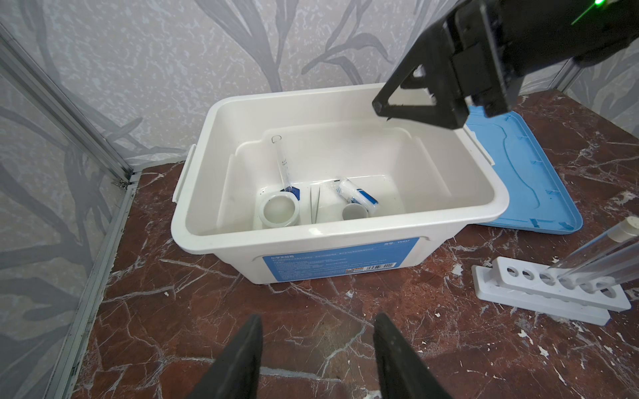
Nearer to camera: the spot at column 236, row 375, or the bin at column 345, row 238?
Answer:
the spot at column 236, row 375
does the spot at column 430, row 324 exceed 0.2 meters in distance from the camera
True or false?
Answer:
true
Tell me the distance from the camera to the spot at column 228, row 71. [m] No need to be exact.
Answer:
0.45 meters
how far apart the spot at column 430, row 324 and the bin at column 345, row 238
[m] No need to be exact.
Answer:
0.21 meters
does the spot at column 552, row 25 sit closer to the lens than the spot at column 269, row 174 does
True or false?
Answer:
true
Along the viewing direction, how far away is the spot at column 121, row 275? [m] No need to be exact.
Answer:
0.36 meters
